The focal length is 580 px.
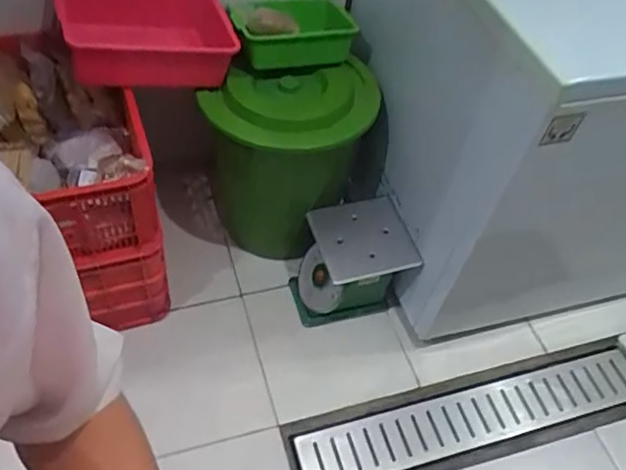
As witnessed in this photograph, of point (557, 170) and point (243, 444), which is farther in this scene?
point (243, 444)

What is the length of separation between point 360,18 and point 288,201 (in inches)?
19.30

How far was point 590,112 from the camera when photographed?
3.084ft

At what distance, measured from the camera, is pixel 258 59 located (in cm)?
126.7

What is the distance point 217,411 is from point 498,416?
0.726 meters

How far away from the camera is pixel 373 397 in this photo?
1547 millimetres

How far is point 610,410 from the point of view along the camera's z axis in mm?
1529

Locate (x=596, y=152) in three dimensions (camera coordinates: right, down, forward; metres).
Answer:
(0.517, -0.150, 1.070)

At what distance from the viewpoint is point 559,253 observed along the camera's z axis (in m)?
1.424

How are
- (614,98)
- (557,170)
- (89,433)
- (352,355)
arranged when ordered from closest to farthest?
(89,433) → (614,98) → (557,170) → (352,355)

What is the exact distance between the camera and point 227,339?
1.550 metres

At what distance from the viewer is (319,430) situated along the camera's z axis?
1419 mm

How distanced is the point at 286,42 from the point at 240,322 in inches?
29.52

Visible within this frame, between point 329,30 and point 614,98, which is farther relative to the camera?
point 329,30

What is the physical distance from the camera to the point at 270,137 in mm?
1225

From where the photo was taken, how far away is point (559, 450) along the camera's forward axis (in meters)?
1.471

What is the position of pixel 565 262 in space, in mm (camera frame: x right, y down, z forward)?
(628, 68, 1455)

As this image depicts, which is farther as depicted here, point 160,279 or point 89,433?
point 160,279

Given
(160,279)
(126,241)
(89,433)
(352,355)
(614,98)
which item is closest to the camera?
(89,433)

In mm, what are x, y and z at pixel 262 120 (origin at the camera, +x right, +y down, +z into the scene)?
(-108, -245, 1236)

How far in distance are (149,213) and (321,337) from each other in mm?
614

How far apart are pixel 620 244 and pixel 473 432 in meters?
0.584

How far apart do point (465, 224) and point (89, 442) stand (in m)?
1.099
